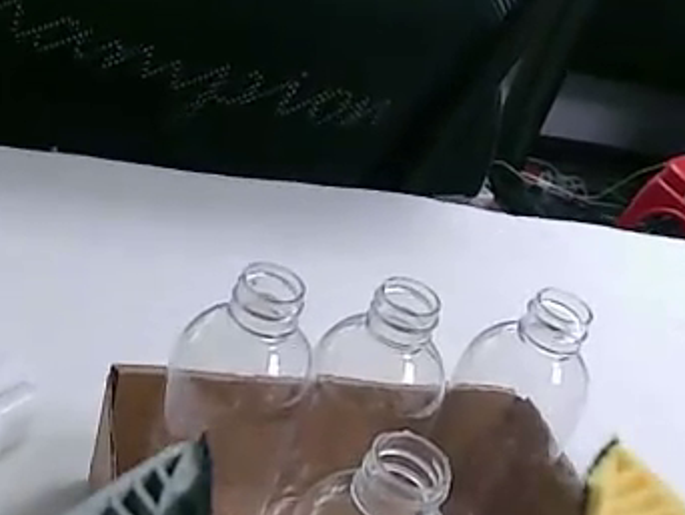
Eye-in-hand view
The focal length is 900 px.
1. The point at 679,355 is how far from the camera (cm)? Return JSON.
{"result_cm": 50.1}
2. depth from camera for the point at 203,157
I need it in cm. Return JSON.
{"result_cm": 63.3}
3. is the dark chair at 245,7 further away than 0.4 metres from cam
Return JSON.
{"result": true}
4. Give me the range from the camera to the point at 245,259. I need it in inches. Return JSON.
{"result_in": 17.9}
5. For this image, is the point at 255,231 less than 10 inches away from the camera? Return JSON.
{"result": false}
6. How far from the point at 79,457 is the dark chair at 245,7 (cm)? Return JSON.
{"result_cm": 32.8}
